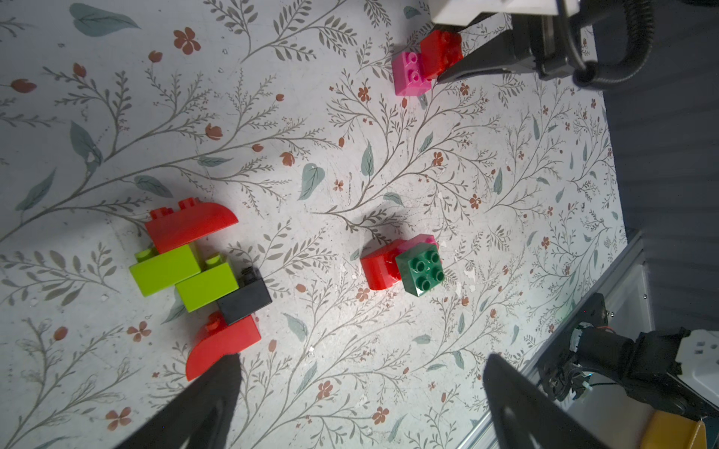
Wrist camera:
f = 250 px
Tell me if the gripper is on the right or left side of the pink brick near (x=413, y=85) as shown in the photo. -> left
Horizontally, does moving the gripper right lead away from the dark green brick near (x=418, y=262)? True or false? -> false
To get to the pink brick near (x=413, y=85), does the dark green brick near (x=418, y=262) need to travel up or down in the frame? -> up
